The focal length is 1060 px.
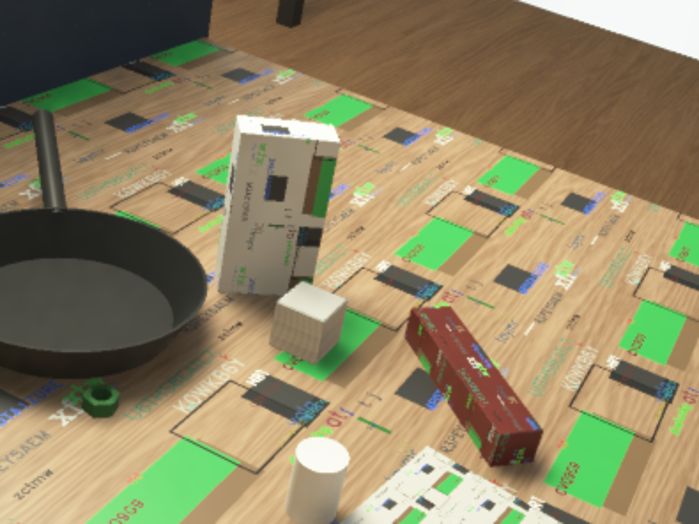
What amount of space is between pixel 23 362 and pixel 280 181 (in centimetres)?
28.4

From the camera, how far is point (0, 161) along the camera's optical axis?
120.2cm

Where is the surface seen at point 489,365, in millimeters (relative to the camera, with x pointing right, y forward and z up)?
(127, 961, -94)

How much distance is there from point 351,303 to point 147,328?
8.46 inches

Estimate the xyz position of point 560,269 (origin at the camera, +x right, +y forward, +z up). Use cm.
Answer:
(24.5, 123.0, -0.9)

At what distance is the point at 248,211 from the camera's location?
1.010 m

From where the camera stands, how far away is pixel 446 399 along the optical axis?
0.961 m

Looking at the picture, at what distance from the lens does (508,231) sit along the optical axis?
1294mm

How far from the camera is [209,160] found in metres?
1.307

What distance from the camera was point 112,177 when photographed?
3.998 feet

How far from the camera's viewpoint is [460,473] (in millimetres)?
860

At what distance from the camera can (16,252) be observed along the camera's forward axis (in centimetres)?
102.4

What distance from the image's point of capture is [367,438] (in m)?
0.897

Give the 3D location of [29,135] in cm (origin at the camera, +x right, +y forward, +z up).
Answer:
(-37.6, 127.2, 14.9)
